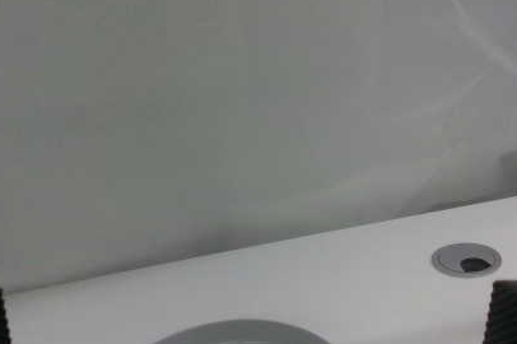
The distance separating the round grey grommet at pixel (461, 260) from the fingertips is 17.6 inches.
